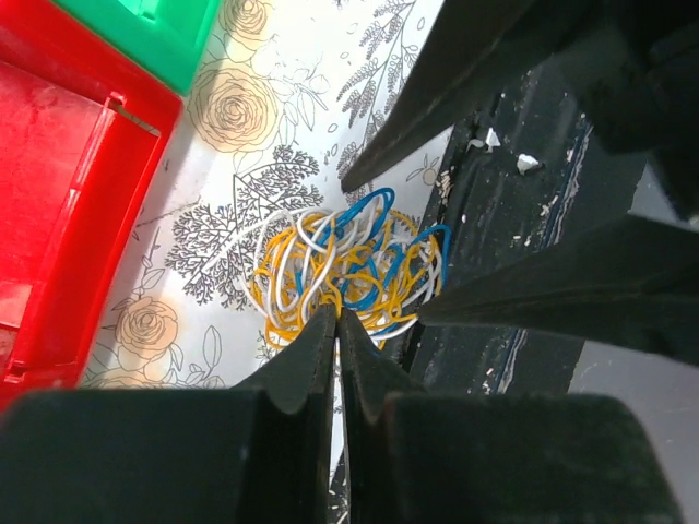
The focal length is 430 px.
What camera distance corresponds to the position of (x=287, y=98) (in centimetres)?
19.7

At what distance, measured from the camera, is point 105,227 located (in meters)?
0.15

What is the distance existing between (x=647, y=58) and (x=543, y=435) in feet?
0.31

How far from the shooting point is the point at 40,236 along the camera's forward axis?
17.1cm

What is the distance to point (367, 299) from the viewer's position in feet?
0.60

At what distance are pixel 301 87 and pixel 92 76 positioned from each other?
0.312ft

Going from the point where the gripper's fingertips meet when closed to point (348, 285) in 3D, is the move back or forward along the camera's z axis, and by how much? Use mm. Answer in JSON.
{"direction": "forward", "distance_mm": 33}

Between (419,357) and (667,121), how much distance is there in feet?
0.58

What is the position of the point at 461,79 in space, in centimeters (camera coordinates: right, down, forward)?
(2.7, -4.2, 9.7)

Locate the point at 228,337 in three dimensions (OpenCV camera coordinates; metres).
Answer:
(-0.054, 0.034, 0.205)

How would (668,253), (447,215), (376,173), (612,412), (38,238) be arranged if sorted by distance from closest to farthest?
(612,412)
(668,253)
(376,173)
(38,238)
(447,215)

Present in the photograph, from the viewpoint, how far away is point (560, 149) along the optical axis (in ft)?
0.83

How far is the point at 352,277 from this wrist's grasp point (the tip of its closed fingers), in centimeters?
3.2

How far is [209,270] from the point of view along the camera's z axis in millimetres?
198

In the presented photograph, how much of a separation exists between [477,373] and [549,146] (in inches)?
5.60

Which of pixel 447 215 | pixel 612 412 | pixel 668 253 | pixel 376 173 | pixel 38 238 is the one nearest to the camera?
pixel 612 412

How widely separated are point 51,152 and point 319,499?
0.562 ft

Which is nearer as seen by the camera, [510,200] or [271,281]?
[271,281]

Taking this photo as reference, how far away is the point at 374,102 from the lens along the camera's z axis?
0.691 feet

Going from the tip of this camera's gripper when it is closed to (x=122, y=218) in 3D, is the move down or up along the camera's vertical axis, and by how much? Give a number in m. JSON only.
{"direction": "up", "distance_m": 0.035}

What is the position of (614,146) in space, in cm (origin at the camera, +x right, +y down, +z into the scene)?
(8.1, -3.5, 12.6)

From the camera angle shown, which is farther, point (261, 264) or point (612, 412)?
point (261, 264)

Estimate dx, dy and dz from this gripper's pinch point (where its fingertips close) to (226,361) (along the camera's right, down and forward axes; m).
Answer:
(-0.054, 0.028, 0.057)

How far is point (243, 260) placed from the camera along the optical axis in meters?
0.20

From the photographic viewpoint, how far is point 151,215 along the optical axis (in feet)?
0.61

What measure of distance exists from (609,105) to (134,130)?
145mm
